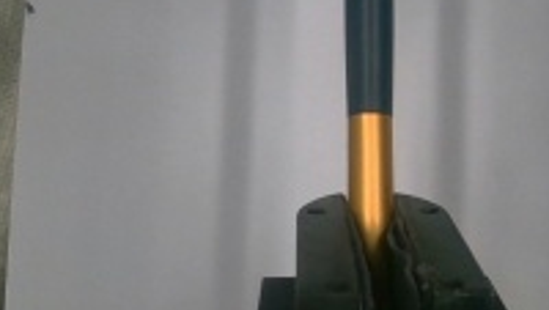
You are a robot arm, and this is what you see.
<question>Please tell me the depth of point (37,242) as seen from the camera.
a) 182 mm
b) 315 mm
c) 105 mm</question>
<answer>a) 182 mm</answer>
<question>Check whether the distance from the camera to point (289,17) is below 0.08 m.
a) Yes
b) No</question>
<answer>b) No</answer>
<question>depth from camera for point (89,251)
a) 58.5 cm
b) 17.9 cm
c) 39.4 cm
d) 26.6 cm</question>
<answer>b) 17.9 cm</answer>
